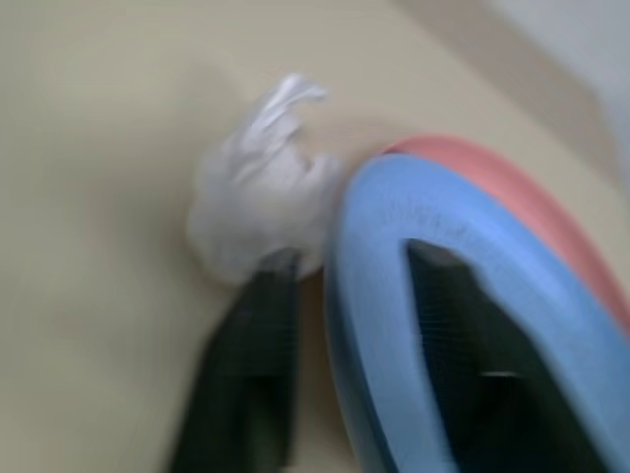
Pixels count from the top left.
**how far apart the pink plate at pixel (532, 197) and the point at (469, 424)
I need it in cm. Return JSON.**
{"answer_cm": 21.5}

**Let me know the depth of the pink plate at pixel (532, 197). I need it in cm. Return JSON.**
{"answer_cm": 24.3}

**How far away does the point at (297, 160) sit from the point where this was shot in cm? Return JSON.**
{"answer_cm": 13.3}

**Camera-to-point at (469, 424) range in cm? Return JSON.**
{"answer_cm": 6.9}

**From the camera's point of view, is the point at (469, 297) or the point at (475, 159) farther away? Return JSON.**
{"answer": "point at (475, 159)"}

